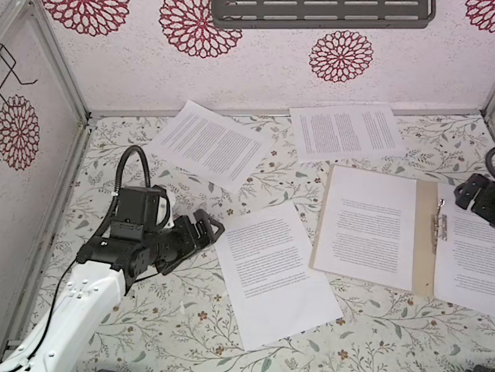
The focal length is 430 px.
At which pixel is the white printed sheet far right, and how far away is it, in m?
(320, 132), 1.191 m
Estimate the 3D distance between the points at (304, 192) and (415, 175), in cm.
29.4
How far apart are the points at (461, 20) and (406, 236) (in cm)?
54.9
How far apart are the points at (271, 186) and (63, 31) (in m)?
0.643
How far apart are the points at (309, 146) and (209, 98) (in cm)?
32.6
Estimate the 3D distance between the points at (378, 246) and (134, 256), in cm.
57.4
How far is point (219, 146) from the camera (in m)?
1.163
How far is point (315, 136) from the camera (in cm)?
118.7
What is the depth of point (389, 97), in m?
1.250
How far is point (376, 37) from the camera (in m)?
1.104
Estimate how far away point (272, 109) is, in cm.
127.5
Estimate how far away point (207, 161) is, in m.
1.125
